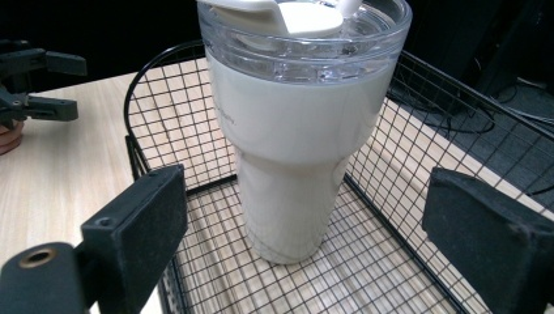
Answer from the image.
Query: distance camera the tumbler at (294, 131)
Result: 0.13 metres
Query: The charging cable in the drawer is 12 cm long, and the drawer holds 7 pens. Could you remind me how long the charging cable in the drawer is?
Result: The charging cable is 12 cm long.
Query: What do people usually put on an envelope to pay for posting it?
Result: A postage stamp
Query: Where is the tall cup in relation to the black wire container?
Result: The tall cup is standing inside the black wire container.
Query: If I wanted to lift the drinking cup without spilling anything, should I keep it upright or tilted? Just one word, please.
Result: Upright
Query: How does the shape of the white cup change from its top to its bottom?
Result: It is wide and round at the top and steps in to a narrower, gently tapering base.
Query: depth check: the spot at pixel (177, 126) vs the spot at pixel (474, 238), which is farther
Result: the spot at pixel (177, 126)
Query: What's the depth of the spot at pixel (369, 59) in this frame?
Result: 0.11 metres
